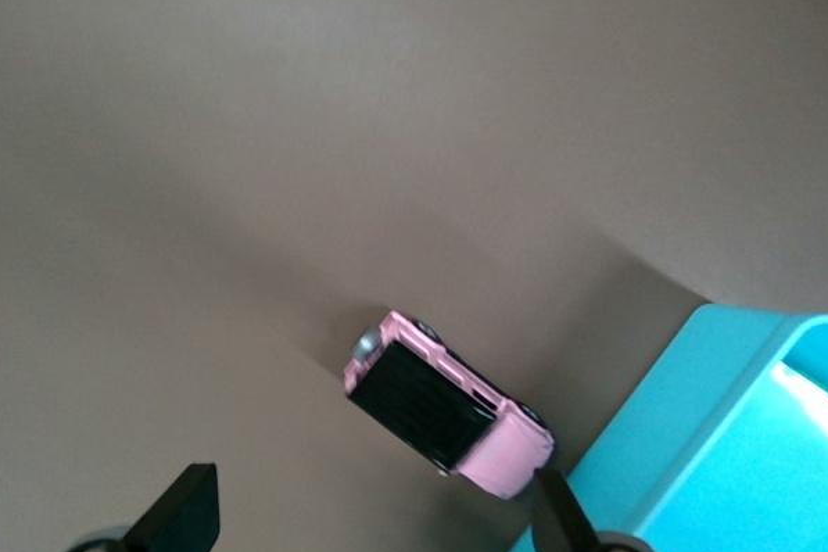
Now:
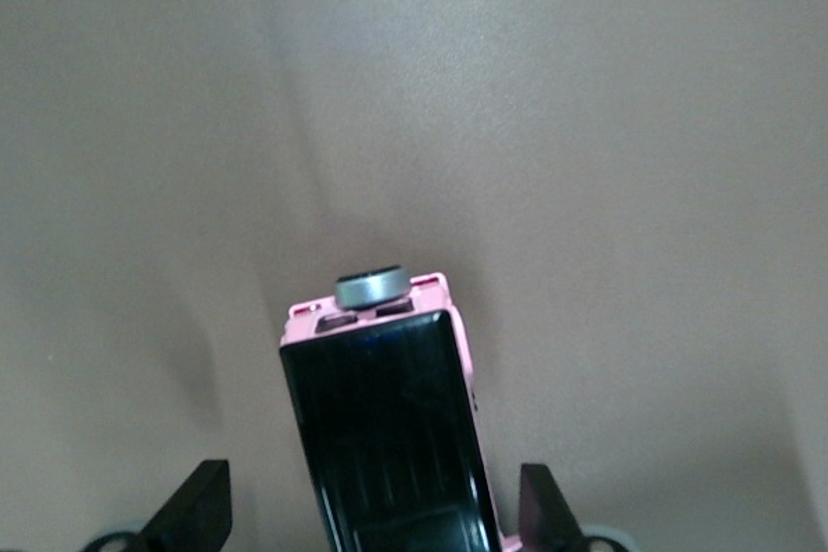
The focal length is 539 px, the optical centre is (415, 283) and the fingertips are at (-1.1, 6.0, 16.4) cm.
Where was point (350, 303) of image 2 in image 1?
[361, 358]
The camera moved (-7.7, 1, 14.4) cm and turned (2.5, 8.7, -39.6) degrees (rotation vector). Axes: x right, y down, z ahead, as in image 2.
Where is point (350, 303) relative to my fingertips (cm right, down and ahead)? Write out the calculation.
Same point in image 1: (361, 358)
Lens distortion: small
Corrected for the turn = (361, 358) rotated by (-2.5, -8.7, 39.6) degrees = (237, 301)
Disparity in x = 237 - 350 = -113 px
Pixels from centre = 237 - 415 = -178 px
Depth = (focal length * move right - pixels from centre * move ahead) / disparity = (539 * (-7.7) - (-178) * 14.4) / (-113) = (-4150.3 - (-2563.2)) / (-113) = -1587.1 / (-113) = 14.0 cm
Right of the camera = (x - centre x) * depth / focal length = (350 - 415) * 14.0 / 539 = -1.7 cm
Down from the camera = (y - centre y) * depth / focal length = (303 - 283) * 14.0 / 539 = 0.5 cm
From the fingertips = (right, down, depth) - fingertips = (-1.7, 0.5, 14.0) - (-1.1, 6.0, 16.4) = (-0.6, -5.5, -2.4) cm
Between the fingers? no
